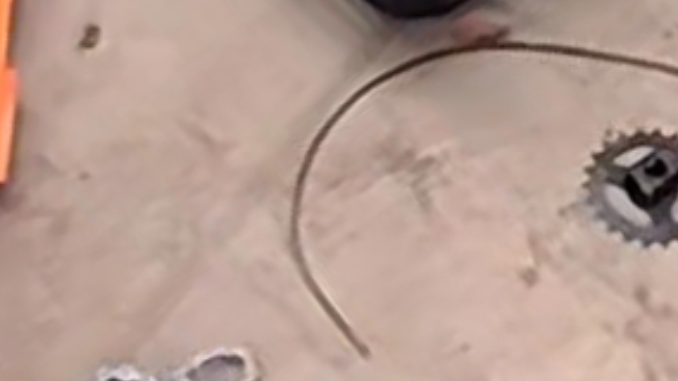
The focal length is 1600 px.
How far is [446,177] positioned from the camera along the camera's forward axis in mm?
1066

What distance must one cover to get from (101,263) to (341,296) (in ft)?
0.527

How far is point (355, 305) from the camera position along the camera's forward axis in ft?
3.342

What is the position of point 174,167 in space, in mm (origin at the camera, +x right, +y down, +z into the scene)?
(-111, -15, 1080)

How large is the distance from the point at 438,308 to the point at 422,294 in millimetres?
15

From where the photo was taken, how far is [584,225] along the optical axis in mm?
1045

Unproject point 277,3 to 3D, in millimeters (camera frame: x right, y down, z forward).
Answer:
(-44, -134, 1139)

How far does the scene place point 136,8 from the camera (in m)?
1.151

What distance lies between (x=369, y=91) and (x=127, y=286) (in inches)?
8.37

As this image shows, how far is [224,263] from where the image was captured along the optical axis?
104.1 cm

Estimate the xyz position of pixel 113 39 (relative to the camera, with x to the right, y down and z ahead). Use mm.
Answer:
(-162, -108, 1137)

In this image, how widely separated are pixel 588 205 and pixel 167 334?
286mm

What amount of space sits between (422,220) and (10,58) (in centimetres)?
30.1

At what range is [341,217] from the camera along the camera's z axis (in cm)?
105.2

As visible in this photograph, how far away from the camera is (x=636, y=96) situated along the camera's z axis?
109.6 cm

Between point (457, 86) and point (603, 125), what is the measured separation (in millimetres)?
102

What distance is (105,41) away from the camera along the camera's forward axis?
44.79 inches

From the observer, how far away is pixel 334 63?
110.6cm
